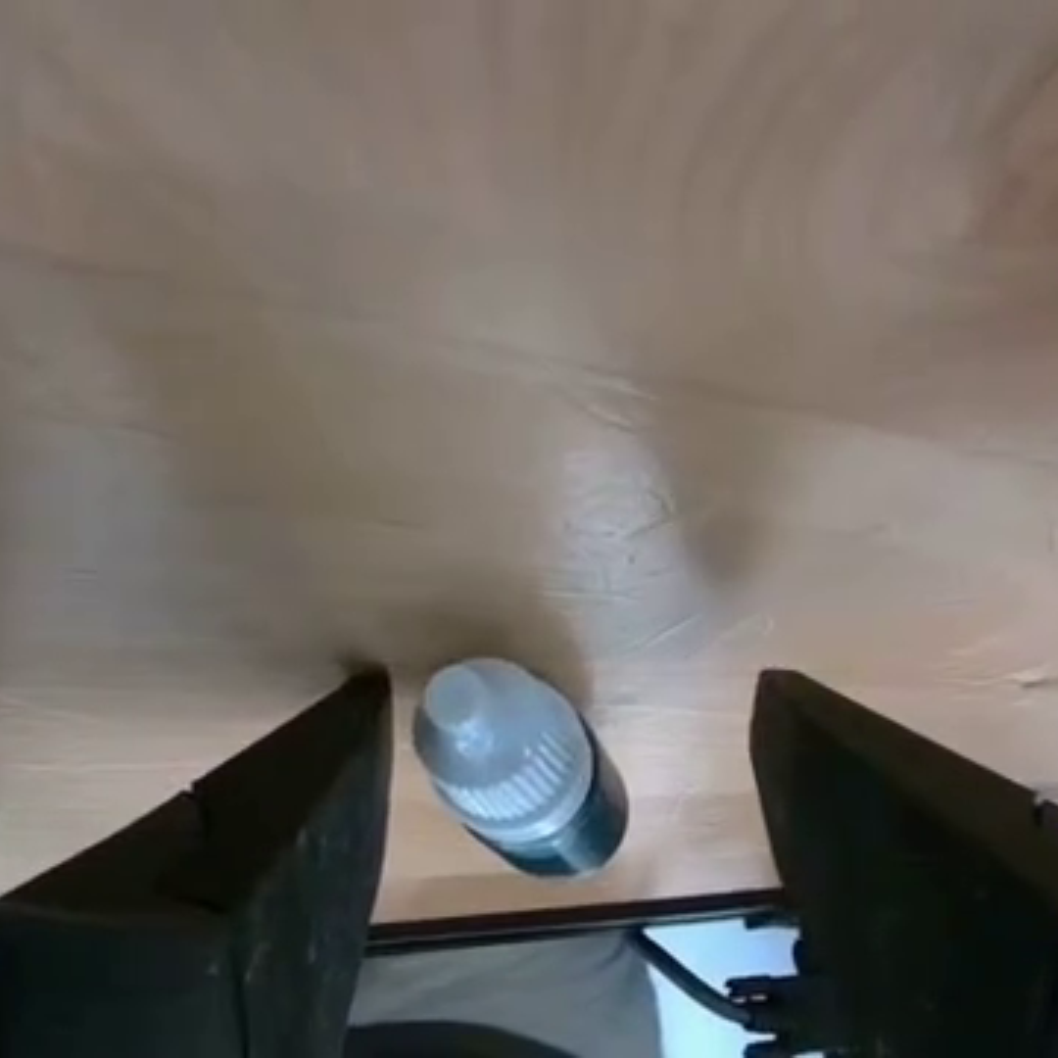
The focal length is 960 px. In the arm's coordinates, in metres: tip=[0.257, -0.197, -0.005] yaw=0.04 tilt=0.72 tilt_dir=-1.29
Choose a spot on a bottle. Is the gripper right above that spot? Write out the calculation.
Bottle: at (512, 768)
Spot straight below the gripper: (546, 705)
Gap right in the image ≈ -0.007 m
Gap up in the image ≈ 0.012 m, ignoring height (the point only appears below the landing spot because of the viewpoint)
Image right, in the arm's axes = (cos(yaw), sin(yaw)) = (cos(0.04), sin(0.04)) = (0.999, 0.040)
Image up, in the arm's axes = (-sin(yaw), cos(yaw)) = (-0.040, 0.999)
Move = gap right × image right + gap up × image up = -0.007 × (0.999, 0.040) + 0.012 × (-0.040, 0.999) = (-0.007, 0.012) m
Goal = tip + move = (0.257, -0.197) + (-0.007, 0.012) = (0.250, -0.185) m
Length of the move = √((-0.007)² + 0.012²) = 0.014 m
Lined up (within 0.02 m)? 0.014 < 0.02, so yes
